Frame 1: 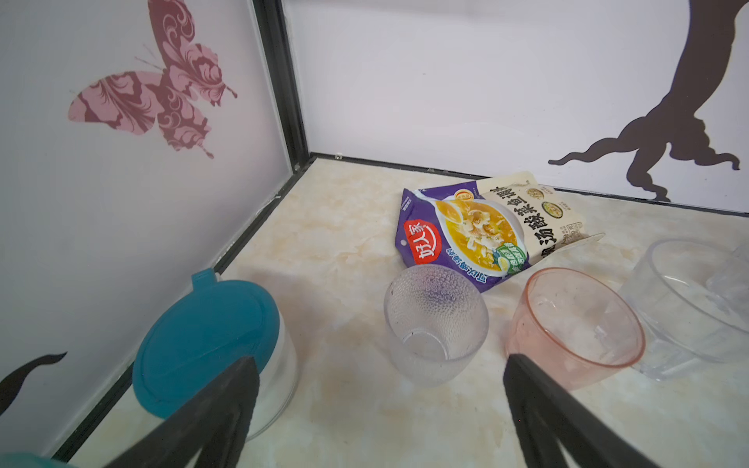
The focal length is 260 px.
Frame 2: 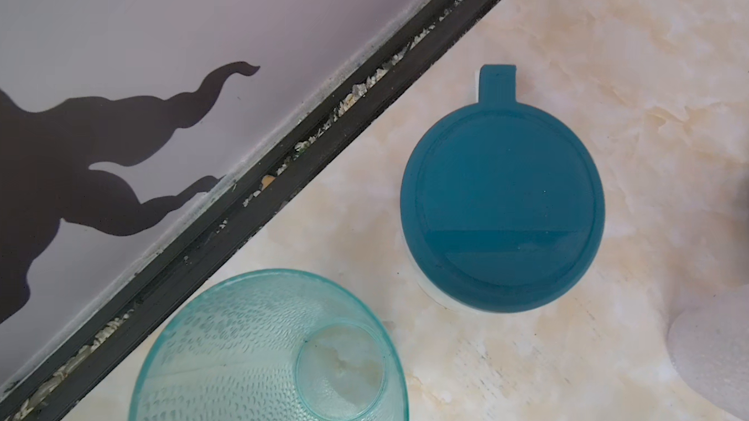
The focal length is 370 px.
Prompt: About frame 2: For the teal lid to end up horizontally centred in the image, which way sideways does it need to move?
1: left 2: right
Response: 1

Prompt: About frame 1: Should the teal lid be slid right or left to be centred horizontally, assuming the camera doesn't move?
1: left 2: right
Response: 2

